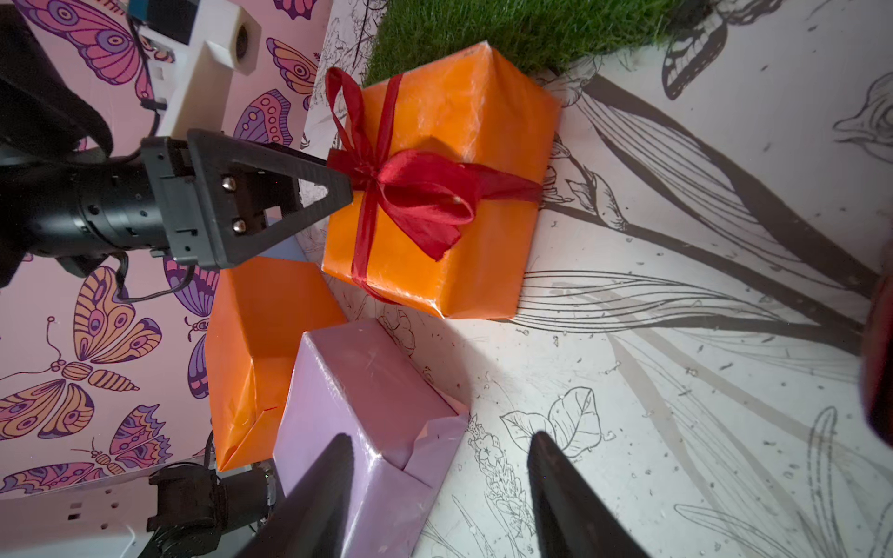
Moving straight along its axis, the tool tip reaches the level of the small orange gift box seen at x=274, y=301 after 22.7 cm.
To be in line with the tied red ribbon bow, the fingertips should slide 0.6 cm to the left.
Seen from the wrist camera, the tied red ribbon bow sits off the gripper axis vertically, at 5.3 cm up.
